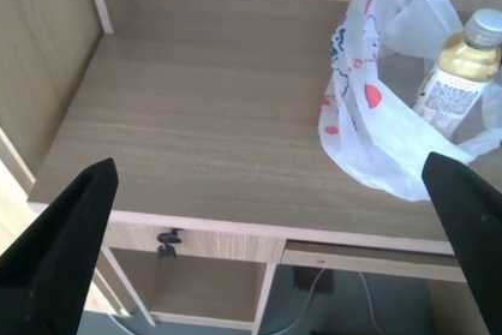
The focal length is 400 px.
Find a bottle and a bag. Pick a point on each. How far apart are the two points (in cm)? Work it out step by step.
Bottle: at (465, 70), depth ≈ 42.1 cm
Bag: at (380, 141), depth ≈ 45.4 cm
Gap across the image ≈ 10.7 cm
Depth gap = 45.4 - 42.1 = 3.3 cm
Straight-line distance = √(gap across the image² + depth gap²) = √(10.7² + 3.3²) = 11.2 cm
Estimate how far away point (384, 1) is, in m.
0.503
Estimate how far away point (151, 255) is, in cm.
95.3
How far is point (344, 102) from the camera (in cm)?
49.4
